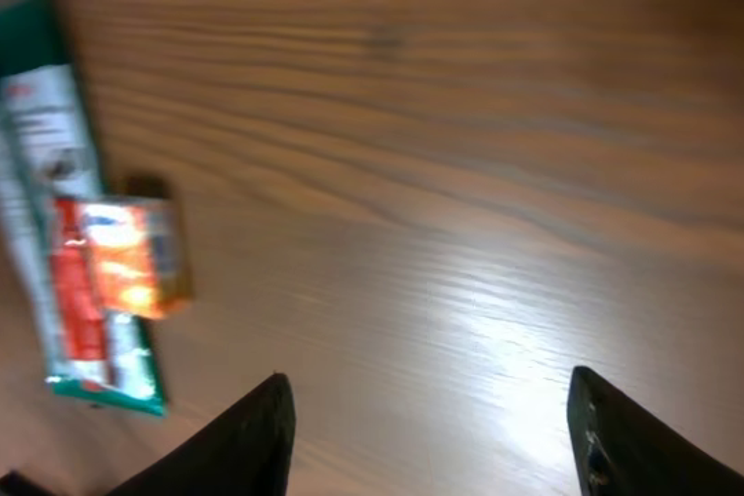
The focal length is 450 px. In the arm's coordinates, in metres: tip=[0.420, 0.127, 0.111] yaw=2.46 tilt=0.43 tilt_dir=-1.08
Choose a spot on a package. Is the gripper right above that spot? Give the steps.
Package: pixel (43, 163)
Spot straight below the gripper: (528, 260)
Offset right in the picture ≈ -0.338 m
Offset up in the picture ≈ 0.032 m
Picture right, in the arm's axes = (cos(yaw), sin(yaw)) = (cos(2.46), sin(2.46)) = (-0.777, 0.630)
Picture up, in the arm's axes = (-sin(yaw), cos(yaw)) = (-0.630, -0.777)
Move = offset right × picture right + offset up × picture up = -0.338 × (-0.777, 0.630) + 0.032 × (-0.630, -0.777) = (0.242, -0.238) m
Target = tip + move = (0.420, 0.127) + (0.242, -0.238) = (0.662, -0.111) m
Length of the move = √(0.242² + (-0.238)²) = 0.339 m
Lined up (within 0.02 m)? 0.339 ≥ 0.02, so no
